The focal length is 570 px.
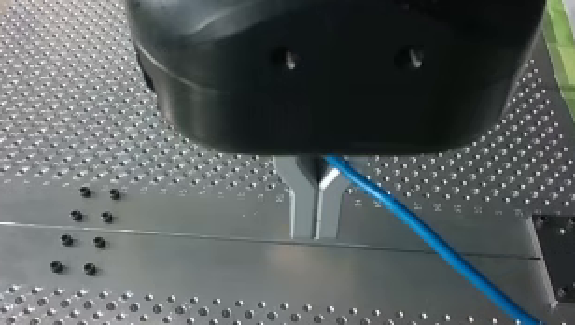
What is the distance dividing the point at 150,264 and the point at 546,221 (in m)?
0.383

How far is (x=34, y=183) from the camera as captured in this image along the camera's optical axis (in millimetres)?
576

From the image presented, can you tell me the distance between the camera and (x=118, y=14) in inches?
31.36

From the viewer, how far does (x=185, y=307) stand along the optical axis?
0.484 m

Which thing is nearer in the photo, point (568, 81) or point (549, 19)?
point (568, 81)

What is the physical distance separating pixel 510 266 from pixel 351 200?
0.525 ft

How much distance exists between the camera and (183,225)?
54.7cm

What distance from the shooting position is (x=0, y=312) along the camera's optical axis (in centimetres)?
47.4

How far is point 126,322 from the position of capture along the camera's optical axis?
0.472 m

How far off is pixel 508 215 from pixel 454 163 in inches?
3.22

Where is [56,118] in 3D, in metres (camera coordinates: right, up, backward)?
(-0.262, 0.050, -0.645)

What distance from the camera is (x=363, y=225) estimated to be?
0.556 meters

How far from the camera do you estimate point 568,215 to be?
567 millimetres

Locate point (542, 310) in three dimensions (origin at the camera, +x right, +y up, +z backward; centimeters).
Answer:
(22.3, -13.0, -49.8)

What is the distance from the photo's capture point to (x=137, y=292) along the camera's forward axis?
0.493 metres

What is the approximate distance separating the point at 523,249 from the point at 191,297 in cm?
31.5

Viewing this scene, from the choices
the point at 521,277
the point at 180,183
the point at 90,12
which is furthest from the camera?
the point at 90,12

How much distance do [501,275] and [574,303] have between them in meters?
0.063

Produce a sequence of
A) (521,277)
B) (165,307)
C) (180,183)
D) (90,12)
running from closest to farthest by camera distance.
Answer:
(165,307), (521,277), (180,183), (90,12)

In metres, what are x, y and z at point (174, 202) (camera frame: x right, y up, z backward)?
(-0.114, -0.040, -0.566)

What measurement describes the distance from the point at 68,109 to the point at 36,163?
89 millimetres

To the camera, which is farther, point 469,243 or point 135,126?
point 135,126

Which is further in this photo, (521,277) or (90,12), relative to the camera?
(90,12)
